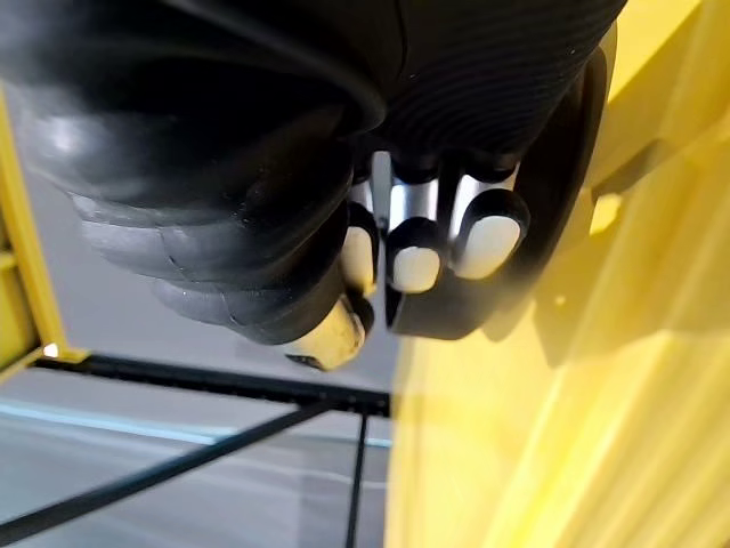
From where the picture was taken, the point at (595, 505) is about 16.5 centimeters away.
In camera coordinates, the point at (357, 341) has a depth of 11.8 centimeters.
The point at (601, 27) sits 6.2 centimeters from the camera.
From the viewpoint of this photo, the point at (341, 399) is 72.6 centimeters away.
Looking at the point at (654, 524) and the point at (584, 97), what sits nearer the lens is the point at (584, 97).
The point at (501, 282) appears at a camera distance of 16.1 centimeters.
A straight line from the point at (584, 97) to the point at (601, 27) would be 5.3 centimeters long.
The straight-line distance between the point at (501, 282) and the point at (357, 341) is 8.2 centimeters.
